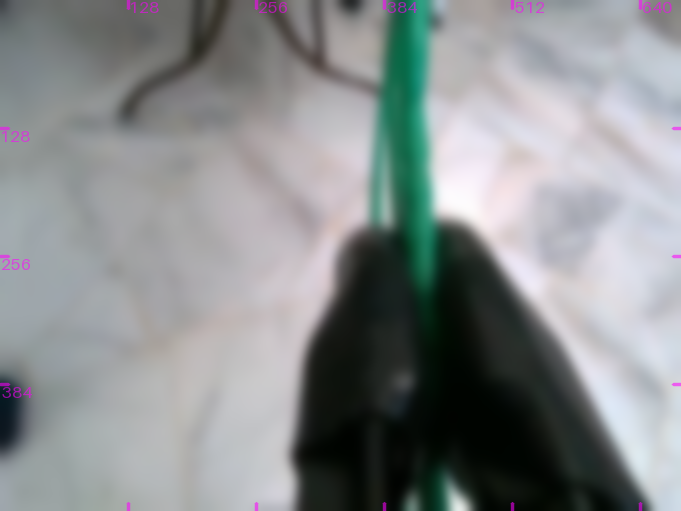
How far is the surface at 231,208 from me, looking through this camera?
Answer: It's roughly 847 millimetres from the lens.
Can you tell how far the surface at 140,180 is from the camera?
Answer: It's 867 millimetres away.
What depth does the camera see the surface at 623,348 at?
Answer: I'd estimate 766 millimetres.
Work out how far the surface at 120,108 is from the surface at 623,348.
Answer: About 1120 millimetres apart.
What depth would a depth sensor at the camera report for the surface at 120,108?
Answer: Roughly 944 millimetres from the viewpoint.
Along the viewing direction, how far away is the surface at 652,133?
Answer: Around 989 millimetres.
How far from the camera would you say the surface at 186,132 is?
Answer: Roughly 924 millimetres.
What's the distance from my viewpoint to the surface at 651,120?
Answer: Depth: 1007 millimetres.
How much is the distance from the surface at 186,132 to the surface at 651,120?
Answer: Estimated: 1069 millimetres.
